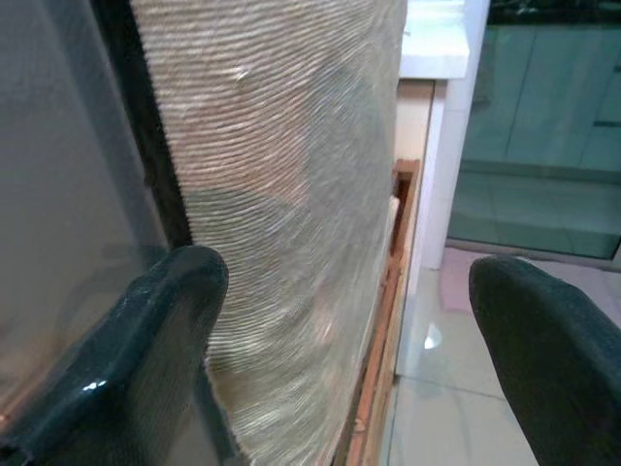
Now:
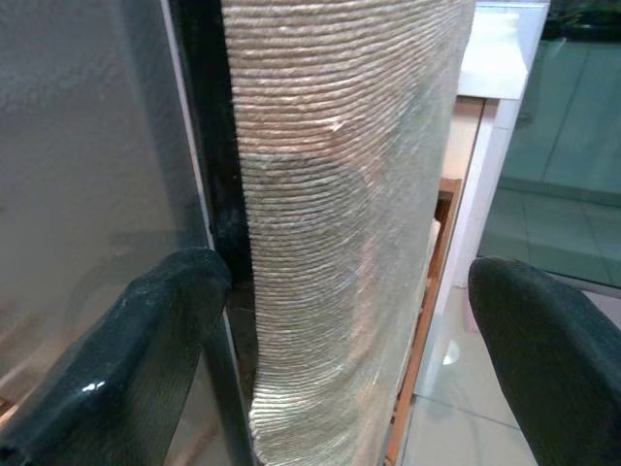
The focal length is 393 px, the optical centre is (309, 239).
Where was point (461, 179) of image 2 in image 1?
[419, 159]
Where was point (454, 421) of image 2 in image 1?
[438, 398]
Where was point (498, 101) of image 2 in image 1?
[446, 82]
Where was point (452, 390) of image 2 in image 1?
[434, 369]
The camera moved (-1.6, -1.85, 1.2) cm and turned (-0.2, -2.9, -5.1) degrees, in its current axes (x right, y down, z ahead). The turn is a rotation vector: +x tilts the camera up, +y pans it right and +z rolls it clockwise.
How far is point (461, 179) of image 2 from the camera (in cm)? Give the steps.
In image 1: (419, 159)
Lens distortion: small
Without the rotation = (419, 159) rotated by (0.2, 2.9, 5.1) degrees = (448, 167)
Disparity in x = 448 − 461 = -13 px
Pixels from centre = 448 − 309 = 139 px
Depth = (focal length × move right − pixels from centre × move ahead) ÷ disparity = (393 × (-1.6) − 139 × 1.2) ÷ (-13) = (-628.8 − 166.8) ÷ (-13) = -795.6 ÷ (-13) = 61.2 cm
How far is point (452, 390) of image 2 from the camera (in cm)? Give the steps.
In image 1: (434, 369)
Lens distortion: small
Without the rotation = (434, 369) rotated by (0.2, 2.9, 5.1) degrees = (444, 381)
Disparity in y = 381 − 390 = -9 px, too small to triangulate
Depth ≈ 95.9 cm
